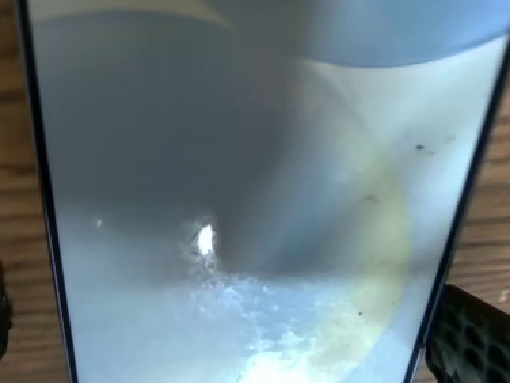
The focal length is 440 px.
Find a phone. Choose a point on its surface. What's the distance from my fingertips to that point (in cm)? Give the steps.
Where the fingertips would meet: pixel (214, 302), depth ≈ 9.5 cm
Phone: pixel (269, 42), depth ≈ 6.9 cm
Ahead = object depth − fingertip depth = 6.9 − 9.5 = -2.6 cm
Right of the fingertips ≈ 0.9 cm
Down from the fingertips ≈ -5.0 cm
Total distance = √(ahead² + right² + down²) = √((-2.6)² + 0.9² + (-5.0)²) = 5.7 cm
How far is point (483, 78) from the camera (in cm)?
7.3
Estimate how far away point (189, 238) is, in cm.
8.4
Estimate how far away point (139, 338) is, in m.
0.095
